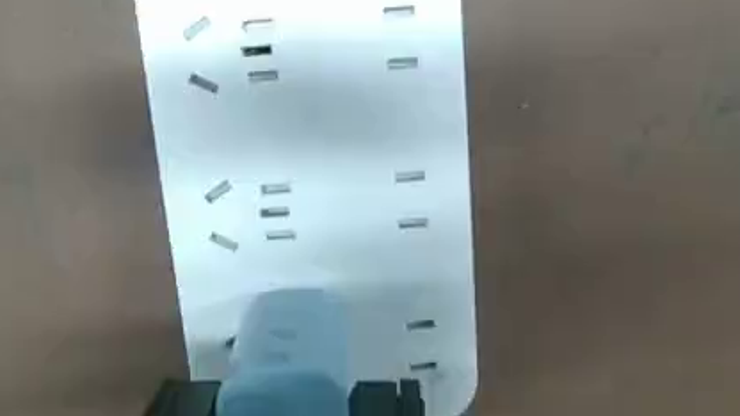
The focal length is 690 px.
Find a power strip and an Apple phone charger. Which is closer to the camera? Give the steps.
Power strip: at (292, 34), depth ≈ 17.1 cm
Apple phone charger: at (285, 393), depth ≈ 13.3 cm
Comparison: 13.3 < 17.1
Closer to the camera: Apple phone charger
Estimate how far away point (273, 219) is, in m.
0.181
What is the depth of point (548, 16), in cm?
19.3
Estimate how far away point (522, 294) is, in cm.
21.2
